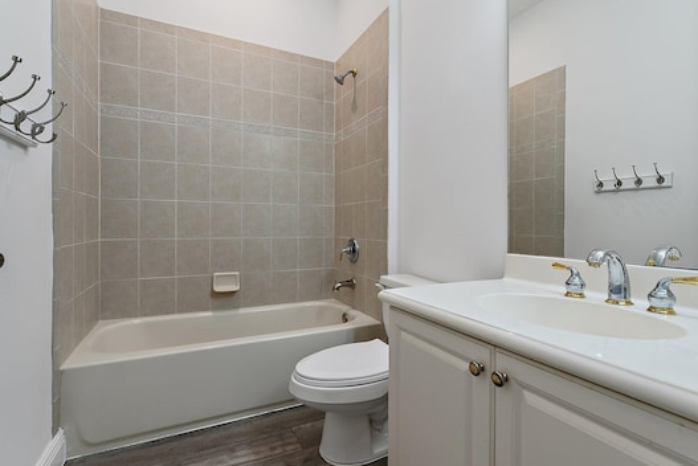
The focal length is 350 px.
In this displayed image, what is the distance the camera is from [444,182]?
1.72 m

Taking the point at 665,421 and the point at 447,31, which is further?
the point at 447,31

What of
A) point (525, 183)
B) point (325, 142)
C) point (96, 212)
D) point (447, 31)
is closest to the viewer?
point (525, 183)

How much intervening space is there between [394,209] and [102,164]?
1.79 metres

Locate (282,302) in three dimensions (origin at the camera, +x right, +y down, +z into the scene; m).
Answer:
(-0.49, 0.52, 2.72)

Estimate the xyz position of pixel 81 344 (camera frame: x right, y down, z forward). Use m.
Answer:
(-1.35, 0.57, 1.90)

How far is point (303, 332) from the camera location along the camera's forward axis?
212cm

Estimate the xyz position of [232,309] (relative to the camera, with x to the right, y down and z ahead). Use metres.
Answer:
(-0.82, 0.54, 2.58)

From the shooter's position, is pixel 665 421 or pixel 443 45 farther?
pixel 443 45

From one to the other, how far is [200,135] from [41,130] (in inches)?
50.3

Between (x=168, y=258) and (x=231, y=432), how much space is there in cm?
117

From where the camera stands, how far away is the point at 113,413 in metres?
1.72

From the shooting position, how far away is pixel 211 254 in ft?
8.28

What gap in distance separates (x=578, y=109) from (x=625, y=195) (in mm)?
337

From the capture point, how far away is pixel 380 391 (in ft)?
4.86

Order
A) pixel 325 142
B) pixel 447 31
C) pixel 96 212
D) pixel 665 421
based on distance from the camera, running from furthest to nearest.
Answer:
1. pixel 325 142
2. pixel 96 212
3. pixel 447 31
4. pixel 665 421

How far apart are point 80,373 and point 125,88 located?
1.65 m

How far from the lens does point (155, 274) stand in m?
2.39

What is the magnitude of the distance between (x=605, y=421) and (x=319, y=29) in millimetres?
2988

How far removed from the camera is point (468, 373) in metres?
0.82

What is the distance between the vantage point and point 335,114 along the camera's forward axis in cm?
282

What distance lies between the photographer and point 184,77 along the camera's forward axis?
7.90 ft

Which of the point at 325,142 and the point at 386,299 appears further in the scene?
the point at 325,142
